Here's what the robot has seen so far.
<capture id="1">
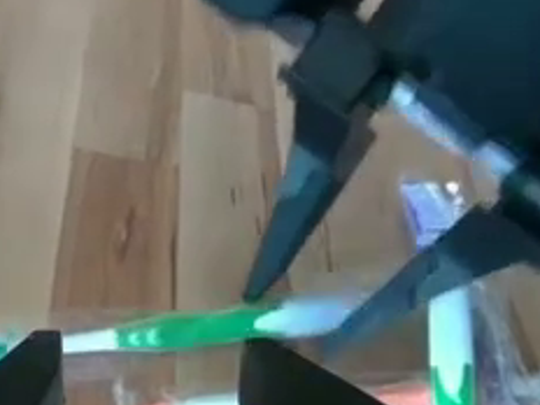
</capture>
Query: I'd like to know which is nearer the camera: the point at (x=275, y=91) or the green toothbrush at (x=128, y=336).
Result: green toothbrush at (x=128, y=336)
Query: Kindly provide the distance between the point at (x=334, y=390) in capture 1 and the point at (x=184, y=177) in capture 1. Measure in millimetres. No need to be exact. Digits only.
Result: 229
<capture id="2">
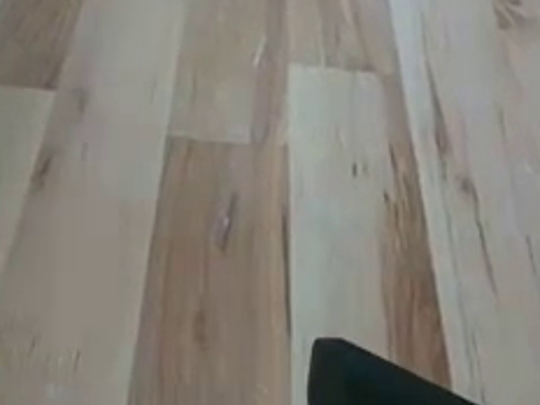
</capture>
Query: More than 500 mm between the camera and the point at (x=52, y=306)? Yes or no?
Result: no
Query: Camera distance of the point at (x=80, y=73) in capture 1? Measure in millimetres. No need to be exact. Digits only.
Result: 327
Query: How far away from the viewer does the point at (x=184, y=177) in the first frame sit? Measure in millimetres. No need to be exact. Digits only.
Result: 311
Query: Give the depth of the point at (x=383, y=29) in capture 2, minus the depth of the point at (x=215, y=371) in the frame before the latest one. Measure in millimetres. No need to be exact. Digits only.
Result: 83
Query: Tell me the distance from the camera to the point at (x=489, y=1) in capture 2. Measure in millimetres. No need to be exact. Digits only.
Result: 366
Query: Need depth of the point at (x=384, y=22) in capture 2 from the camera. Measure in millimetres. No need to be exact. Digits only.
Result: 344
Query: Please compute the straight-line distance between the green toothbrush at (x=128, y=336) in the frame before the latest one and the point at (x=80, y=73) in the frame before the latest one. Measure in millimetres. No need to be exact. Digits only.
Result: 133
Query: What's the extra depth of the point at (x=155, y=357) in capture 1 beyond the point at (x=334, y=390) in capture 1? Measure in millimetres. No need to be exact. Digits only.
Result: 163
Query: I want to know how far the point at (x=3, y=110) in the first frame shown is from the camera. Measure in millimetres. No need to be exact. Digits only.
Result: 295
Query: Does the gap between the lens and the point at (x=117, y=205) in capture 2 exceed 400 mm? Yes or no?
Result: no
